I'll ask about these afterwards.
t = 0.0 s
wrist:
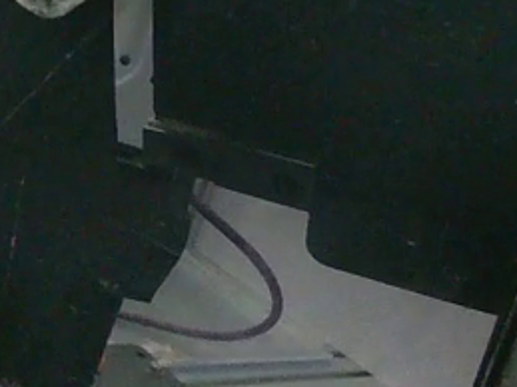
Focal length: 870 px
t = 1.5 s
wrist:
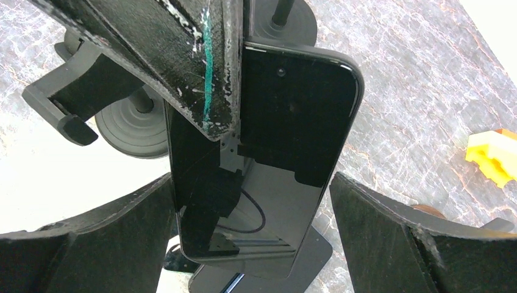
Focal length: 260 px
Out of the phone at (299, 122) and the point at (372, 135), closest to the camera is the phone at (299, 122).
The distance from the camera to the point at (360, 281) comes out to 11 cm.
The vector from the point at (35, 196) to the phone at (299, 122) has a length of 31 cm.
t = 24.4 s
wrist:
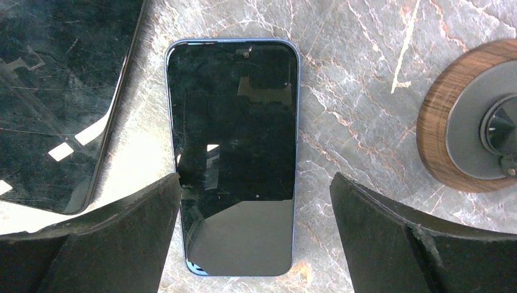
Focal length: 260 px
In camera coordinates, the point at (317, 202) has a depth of 17 cm.
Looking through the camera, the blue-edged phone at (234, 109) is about 14 cm away.
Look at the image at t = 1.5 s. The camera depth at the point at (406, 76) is 38 cm.
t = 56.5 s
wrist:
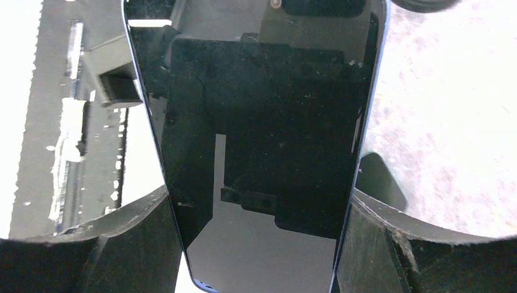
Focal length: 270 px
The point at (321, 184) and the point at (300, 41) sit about 5 cm from each other.
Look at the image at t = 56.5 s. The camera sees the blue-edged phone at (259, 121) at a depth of 8 cm.
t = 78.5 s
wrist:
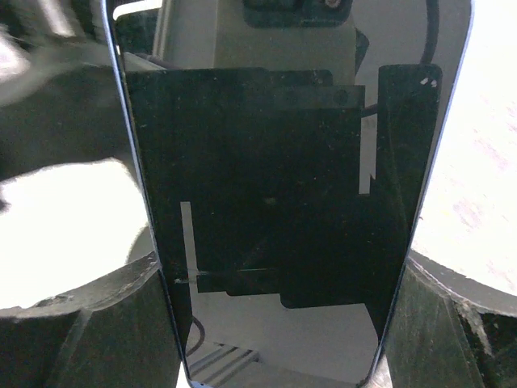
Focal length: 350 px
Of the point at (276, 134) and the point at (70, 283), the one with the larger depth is the point at (70, 283).
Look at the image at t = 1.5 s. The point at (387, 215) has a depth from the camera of 9 cm.
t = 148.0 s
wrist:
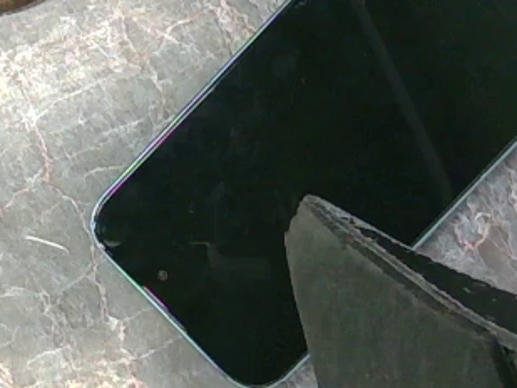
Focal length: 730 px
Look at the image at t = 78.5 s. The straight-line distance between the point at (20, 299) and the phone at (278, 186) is 29 cm.
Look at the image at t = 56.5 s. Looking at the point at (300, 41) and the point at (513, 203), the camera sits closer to the point at (300, 41).
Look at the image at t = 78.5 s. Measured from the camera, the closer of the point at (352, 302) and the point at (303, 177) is the point at (303, 177).
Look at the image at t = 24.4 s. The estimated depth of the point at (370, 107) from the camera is 16 cm.
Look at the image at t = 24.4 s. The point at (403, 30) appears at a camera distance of 15 cm.
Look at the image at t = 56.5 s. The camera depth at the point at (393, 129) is 29 cm.
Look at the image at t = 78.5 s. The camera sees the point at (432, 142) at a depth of 8 cm.
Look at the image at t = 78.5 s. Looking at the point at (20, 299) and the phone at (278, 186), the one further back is the point at (20, 299).
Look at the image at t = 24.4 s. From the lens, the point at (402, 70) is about 15 cm away.
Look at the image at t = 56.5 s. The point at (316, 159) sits 9 cm from the camera.
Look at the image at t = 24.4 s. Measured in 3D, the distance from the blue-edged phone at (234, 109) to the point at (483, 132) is 15 cm.
